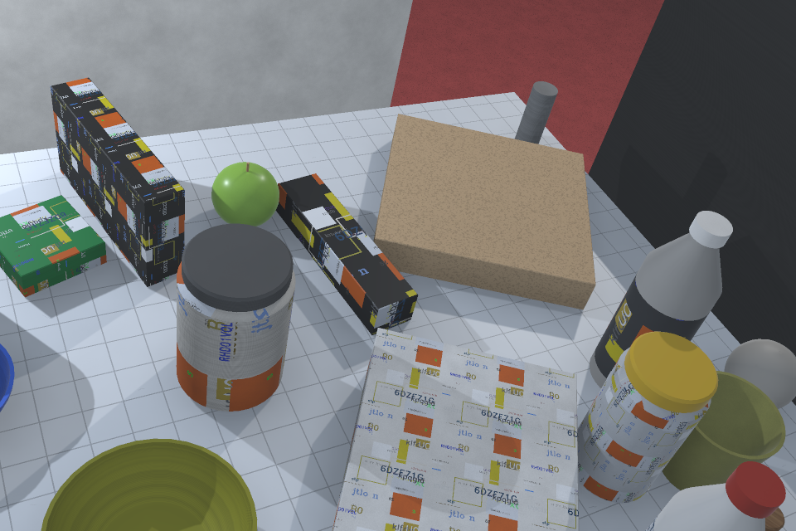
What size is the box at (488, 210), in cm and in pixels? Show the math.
Physical span ≈ 22.1 cm
Opposite edges: (383, 189), (590, 232)
Apparent span = sqrt((590 - 383)^2 + (232 - 189)^2) = 211 px
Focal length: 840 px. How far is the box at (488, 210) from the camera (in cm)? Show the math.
Depth = focal length * physical span / apparent span = 840 * 22.1 / 211 = 88.0 cm
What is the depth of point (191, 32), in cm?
120.6
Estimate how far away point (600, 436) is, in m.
0.66
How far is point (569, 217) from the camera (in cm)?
88.9
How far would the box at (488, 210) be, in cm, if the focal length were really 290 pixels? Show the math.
Depth = focal length * physical span / apparent span = 290 * 22.1 / 211 = 30.4 cm
